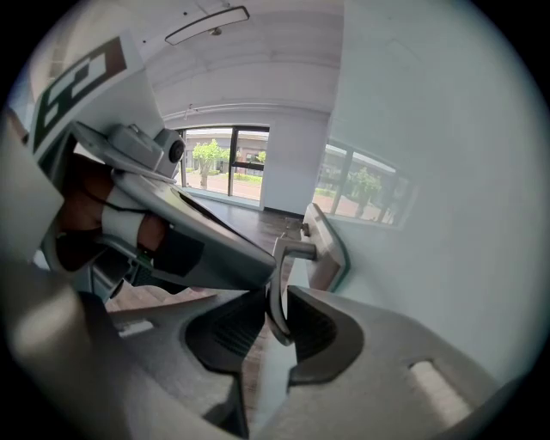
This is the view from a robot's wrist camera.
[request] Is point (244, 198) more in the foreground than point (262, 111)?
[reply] No.
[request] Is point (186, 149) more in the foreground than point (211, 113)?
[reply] No.
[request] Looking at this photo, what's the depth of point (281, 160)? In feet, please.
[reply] 7.8
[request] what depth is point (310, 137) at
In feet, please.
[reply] 6.9
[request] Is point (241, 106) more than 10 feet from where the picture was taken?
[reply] No.
